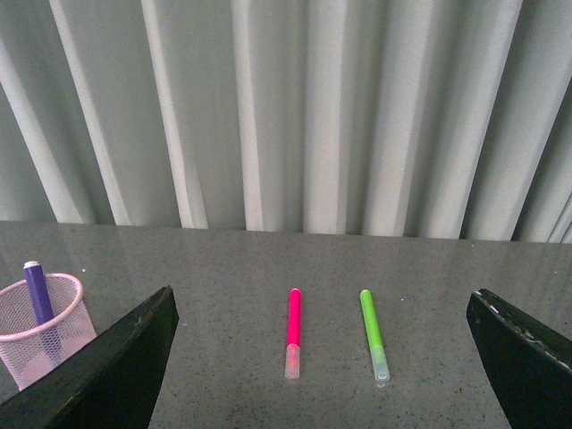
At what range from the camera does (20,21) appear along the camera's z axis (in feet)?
1.665

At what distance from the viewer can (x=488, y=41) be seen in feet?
1.519

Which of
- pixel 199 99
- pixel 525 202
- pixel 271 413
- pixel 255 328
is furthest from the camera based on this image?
pixel 525 202

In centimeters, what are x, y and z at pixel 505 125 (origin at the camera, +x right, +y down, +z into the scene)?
(33.1, -14.1, 53.3)

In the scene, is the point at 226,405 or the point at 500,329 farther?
the point at 226,405

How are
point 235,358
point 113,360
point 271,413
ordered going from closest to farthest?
point 113,360 < point 271,413 < point 235,358

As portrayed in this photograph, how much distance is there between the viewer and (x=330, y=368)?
1.290ft

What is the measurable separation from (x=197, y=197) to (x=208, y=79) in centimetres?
20.0

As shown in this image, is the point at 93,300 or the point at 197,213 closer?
the point at 93,300

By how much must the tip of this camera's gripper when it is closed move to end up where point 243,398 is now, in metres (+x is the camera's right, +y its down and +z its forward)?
(-0.052, 0.162, 0.264)

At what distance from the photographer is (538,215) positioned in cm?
59.5

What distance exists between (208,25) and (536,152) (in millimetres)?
521

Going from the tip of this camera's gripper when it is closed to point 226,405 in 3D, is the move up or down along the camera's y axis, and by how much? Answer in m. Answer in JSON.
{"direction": "down", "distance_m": 0.166}

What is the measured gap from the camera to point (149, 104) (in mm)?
588

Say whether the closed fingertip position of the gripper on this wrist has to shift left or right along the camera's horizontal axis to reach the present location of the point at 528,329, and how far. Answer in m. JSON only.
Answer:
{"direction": "right", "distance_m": 0.046}

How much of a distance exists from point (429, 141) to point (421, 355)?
34.3 centimetres

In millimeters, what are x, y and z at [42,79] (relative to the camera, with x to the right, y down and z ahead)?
(-382, -219, 552)

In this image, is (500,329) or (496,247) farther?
(496,247)

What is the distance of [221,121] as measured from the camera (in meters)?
0.592

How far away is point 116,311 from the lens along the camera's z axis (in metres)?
0.475

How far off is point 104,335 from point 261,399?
328 mm

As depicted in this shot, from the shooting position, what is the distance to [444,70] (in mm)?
527

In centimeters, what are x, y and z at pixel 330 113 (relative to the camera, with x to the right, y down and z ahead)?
(6.6, -15.9, 53.5)

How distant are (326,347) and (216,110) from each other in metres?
0.401

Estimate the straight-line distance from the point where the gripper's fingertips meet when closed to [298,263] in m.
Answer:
0.471

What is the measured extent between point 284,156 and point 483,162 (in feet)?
1.066

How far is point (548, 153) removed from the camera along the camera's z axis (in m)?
0.554
